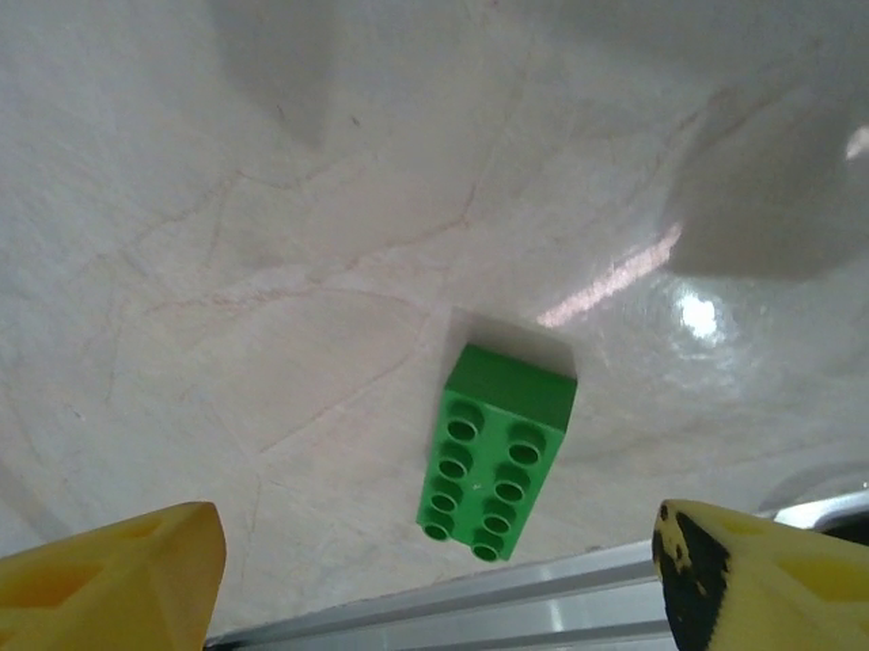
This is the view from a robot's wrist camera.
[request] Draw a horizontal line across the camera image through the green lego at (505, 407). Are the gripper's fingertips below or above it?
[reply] Below.
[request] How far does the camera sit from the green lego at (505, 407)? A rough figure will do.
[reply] Around 0.13 m.
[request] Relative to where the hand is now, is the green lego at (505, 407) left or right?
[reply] Right!
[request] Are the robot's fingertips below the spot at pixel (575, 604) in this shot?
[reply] No.
